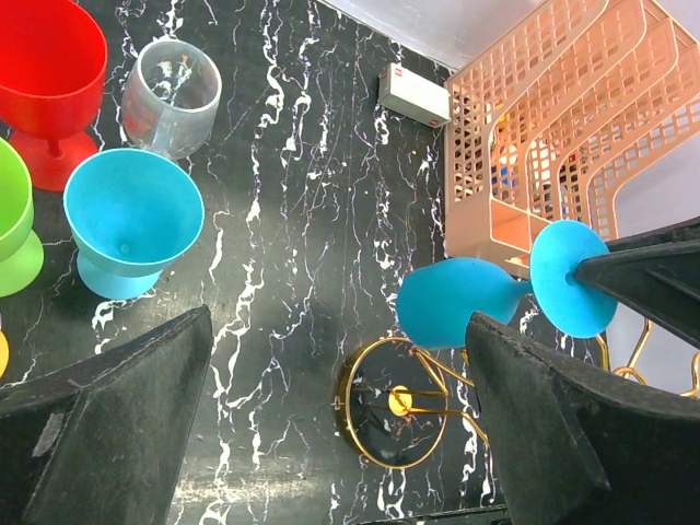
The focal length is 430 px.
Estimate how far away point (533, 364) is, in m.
0.096
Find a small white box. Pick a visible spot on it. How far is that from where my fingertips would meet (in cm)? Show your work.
Where the fingertips would meet: at (336, 320), depth ~ 14.9 cm
Small white box: at (407, 93), depth ~ 63.2 cm
Forward = object depth - fingertip depth = 63.2 - 14.9 = 48.3 cm
Right of the fingertips ~ 9.8 cm
Down from the fingertips ~ -27.3 cm
Total distance = sqrt(forward**2 + right**2 + down**2) = sqrt(48.3**2 + 9.8**2 + (-27.3)**2) = 56.3 cm
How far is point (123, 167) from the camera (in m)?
0.296
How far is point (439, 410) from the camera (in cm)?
54.4
